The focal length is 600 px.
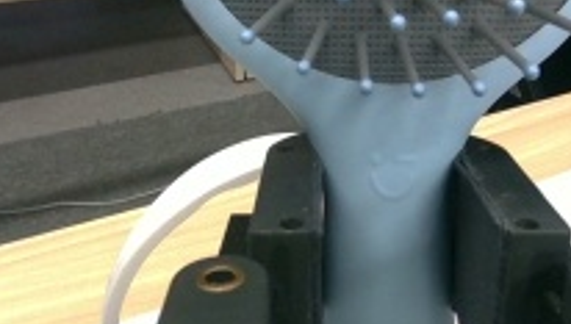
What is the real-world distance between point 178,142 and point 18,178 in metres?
0.393

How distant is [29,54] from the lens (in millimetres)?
1997

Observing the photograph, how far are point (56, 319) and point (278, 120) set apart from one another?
142.4cm

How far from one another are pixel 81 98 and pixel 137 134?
0.265m

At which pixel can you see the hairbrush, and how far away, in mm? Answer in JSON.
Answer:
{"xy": [386, 211], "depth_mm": 91}

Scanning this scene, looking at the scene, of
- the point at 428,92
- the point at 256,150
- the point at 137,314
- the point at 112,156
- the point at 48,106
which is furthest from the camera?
the point at 48,106

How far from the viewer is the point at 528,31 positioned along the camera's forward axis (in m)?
0.081

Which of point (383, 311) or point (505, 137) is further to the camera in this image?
point (505, 137)

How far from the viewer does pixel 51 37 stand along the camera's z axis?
2.096m

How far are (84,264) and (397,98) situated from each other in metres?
0.306

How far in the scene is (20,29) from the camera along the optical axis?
7.017ft

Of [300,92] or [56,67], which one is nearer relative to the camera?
[300,92]

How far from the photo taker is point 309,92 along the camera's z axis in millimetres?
88

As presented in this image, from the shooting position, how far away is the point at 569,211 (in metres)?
0.356

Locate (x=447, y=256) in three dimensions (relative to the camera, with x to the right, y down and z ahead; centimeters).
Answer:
(2.6, 1.5, 9.5)

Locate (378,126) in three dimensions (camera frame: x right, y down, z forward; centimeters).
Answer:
(1.4, -0.5, 8.7)

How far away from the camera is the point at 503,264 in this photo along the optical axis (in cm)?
7.5

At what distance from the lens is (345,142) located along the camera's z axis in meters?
0.089
